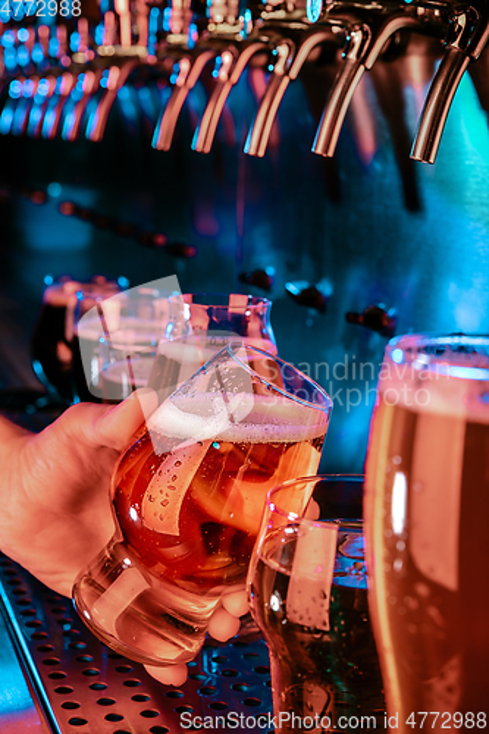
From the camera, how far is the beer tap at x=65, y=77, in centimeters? Looks like 120.6 centimeters.
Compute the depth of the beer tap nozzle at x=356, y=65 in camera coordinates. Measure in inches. 27.4 inches.
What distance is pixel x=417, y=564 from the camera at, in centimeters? Estimated at 44.8 centimeters.
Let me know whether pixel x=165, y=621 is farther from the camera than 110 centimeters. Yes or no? No.
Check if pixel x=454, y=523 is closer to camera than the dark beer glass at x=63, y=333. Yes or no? Yes.
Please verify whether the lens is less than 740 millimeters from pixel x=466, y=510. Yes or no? Yes.
